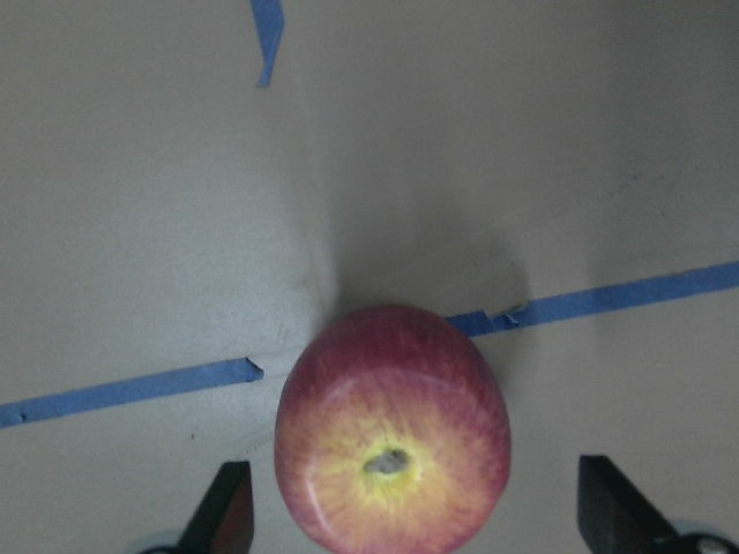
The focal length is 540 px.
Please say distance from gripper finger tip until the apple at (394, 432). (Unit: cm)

2.5 cm

